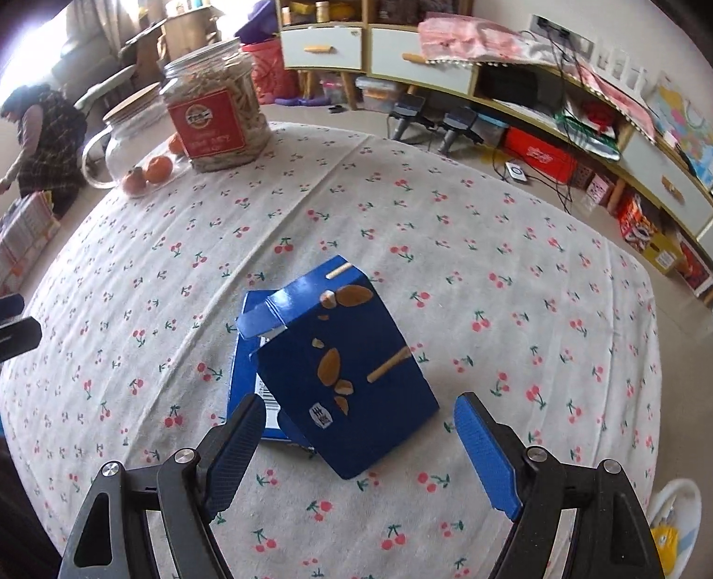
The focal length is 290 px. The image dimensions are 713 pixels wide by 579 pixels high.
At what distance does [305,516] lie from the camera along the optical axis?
0.124 metres

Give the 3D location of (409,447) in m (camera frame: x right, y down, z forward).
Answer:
(0.031, 0.090, 0.146)

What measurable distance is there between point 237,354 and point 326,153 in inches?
9.09

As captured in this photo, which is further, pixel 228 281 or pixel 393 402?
pixel 228 281

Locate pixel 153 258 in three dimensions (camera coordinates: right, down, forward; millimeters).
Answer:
(-192, -35, 224)

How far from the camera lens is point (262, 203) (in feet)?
0.815

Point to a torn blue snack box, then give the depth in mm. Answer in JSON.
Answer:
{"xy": [340, 365], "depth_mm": 136}

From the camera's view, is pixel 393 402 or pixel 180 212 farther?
pixel 180 212

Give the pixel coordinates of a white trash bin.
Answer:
(673, 529)

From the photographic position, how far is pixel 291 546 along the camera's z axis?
0.370ft

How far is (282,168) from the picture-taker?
27.8 centimetres

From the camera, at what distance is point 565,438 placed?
138 mm

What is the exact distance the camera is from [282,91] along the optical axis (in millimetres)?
1114

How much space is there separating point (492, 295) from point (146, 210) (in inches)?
14.46

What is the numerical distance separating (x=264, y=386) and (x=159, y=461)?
0.337ft

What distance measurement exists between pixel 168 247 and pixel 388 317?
218 mm

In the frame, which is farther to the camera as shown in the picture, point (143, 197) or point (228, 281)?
point (143, 197)

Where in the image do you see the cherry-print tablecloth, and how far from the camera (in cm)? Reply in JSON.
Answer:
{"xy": [499, 319], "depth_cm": 18.8}

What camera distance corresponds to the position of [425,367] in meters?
0.172

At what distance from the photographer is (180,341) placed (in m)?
0.178
